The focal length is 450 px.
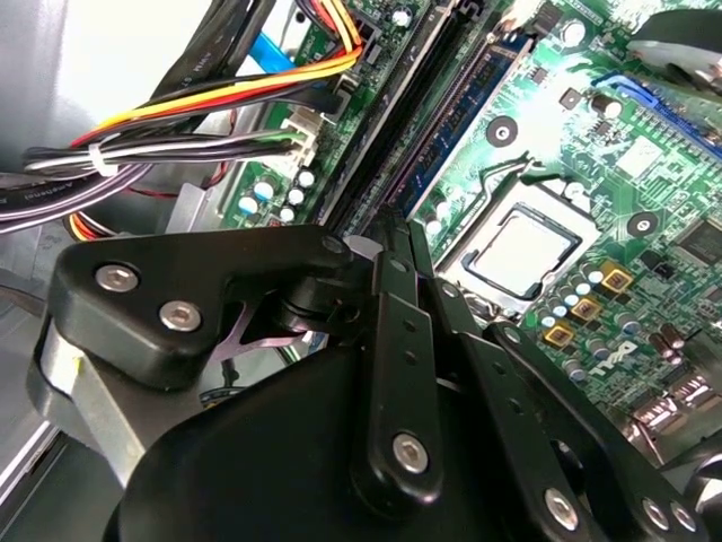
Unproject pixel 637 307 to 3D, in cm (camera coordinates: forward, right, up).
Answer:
(21.0, 13.2, -1.9)

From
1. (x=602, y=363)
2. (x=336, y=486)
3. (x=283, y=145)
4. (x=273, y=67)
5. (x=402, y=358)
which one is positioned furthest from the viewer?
(x=602, y=363)

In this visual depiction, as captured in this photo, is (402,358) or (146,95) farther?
(146,95)

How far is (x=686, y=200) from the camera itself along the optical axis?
0.594 ft

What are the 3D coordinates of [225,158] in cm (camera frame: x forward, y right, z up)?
(13.6, -4.1, 3.3)

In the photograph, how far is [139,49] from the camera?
0.178 metres

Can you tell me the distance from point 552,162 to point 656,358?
12.6 cm

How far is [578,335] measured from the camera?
220 mm

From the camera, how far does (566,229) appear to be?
18.7cm

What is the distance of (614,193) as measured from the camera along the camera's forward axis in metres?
0.181

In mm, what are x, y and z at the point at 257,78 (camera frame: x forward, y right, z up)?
(121, -28, 51)

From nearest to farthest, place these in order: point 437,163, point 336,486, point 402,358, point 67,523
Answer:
1. point 336,486
2. point 402,358
3. point 437,163
4. point 67,523

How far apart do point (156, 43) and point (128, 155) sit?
0.261 feet

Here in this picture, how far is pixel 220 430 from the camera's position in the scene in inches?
2.48

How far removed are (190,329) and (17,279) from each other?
0.121 meters

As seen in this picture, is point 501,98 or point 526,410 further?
point 501,98

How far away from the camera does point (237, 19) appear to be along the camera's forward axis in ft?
0.362

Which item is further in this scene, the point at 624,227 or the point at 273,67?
the point at 624,227

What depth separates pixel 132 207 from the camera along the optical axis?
0.689 ft

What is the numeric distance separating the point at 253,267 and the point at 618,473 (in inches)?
3.34

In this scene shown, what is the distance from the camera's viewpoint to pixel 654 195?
18.0 cm

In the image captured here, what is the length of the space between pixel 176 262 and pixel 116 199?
14.9 centimetres

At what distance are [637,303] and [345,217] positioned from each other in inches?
5.64
